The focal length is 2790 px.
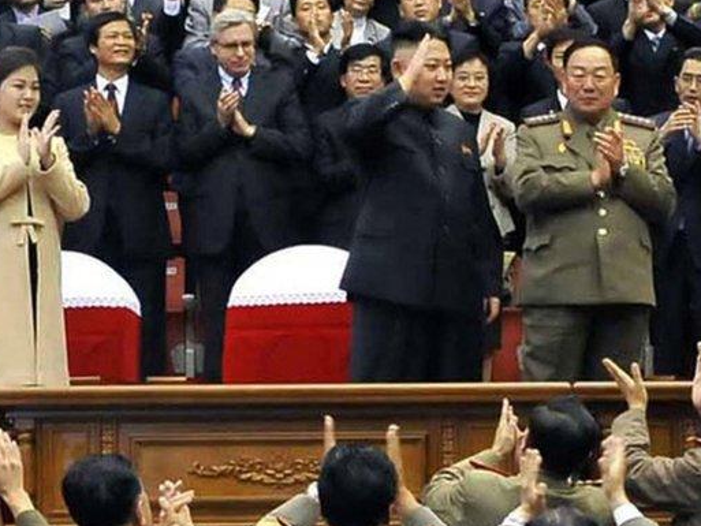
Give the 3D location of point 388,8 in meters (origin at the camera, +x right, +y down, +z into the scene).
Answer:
(0.20, -1.31, 14.42)

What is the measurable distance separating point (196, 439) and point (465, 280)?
54.6 inches

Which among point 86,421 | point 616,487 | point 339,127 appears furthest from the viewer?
point 339,127

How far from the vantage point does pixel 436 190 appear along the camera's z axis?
1027cm

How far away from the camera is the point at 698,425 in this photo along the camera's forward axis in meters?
9.39

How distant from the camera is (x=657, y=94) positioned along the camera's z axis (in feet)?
44.5

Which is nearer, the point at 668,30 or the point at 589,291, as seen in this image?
the point at 589,291

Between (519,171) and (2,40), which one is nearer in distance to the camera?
(519,171)

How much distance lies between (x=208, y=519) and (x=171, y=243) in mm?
3441

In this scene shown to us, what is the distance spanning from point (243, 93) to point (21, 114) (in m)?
2.48

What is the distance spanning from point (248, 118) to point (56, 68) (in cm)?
119

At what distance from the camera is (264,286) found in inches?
432

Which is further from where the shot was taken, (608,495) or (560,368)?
(560,368)

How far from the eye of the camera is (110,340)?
36.7 feet

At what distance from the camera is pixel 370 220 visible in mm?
10314

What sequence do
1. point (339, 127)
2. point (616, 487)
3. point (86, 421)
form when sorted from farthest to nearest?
point (339, 127) → point (86, 421) → point (616, 487)

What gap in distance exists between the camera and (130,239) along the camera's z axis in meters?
12.4

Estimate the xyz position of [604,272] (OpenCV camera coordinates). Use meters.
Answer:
(0.93, 0.04, 10.24)

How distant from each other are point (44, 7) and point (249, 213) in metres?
2.36

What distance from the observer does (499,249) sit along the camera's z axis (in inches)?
457

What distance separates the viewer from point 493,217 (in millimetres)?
11666

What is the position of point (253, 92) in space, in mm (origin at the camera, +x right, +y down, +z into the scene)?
(-434, -765, 12493)

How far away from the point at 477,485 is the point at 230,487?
160 cm
